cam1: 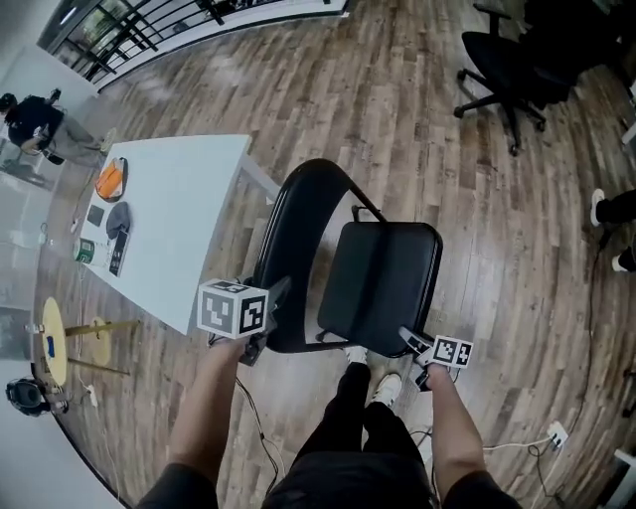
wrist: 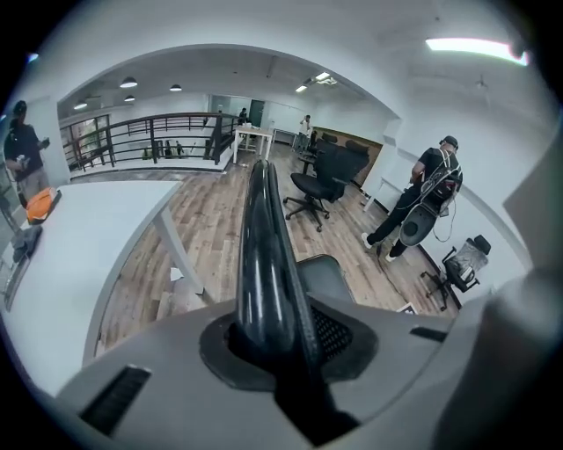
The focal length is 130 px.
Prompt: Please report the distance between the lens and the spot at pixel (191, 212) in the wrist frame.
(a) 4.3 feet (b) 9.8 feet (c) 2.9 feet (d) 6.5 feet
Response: (a)

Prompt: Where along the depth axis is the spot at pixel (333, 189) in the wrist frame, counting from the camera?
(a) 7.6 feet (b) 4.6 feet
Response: (b)

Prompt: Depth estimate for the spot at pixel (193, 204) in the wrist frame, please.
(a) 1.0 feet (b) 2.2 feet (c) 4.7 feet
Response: (c)

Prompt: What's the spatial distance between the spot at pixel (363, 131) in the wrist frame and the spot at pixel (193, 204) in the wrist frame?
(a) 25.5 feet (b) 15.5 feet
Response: (b)

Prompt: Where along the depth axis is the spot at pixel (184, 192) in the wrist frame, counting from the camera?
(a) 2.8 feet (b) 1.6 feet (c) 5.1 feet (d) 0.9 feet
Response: (c)

